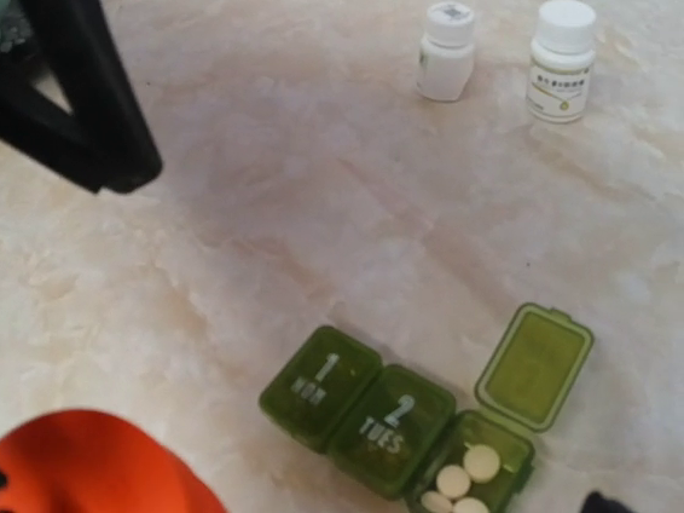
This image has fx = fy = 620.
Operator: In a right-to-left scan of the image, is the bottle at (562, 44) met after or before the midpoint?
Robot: Before.
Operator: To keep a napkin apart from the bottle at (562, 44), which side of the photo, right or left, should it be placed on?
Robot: Left.
